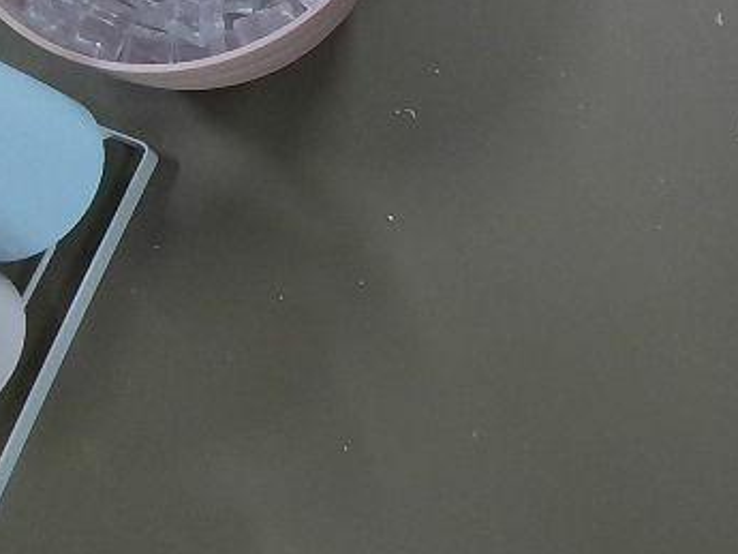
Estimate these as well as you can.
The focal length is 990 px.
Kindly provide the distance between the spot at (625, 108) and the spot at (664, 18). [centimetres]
5.4 centimetres
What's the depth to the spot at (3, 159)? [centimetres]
37.7 centimetres
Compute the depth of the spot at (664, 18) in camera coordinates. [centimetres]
49.1 centimetres
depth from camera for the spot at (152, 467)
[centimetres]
48.1 centimetres
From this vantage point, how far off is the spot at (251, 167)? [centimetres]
50.4 centimetres
